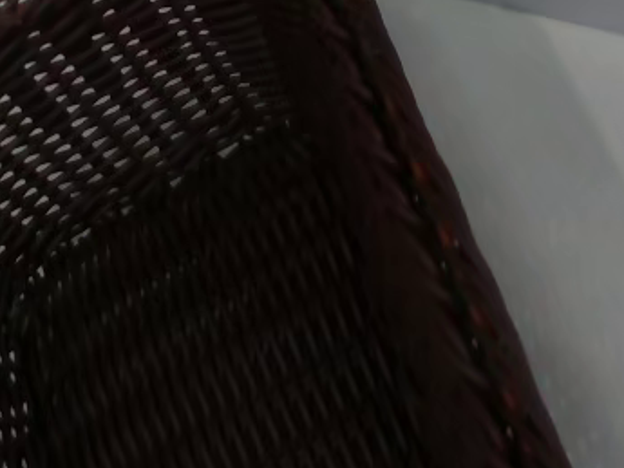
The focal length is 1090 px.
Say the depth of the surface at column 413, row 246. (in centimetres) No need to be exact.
27 cm
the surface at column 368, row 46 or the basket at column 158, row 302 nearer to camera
the surface at column 368, row 46
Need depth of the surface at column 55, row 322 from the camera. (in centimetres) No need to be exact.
42 cm
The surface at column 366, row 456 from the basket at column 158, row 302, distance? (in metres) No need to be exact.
0.10 m
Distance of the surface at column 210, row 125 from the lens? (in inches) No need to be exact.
16 in
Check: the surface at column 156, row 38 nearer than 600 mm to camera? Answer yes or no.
yes
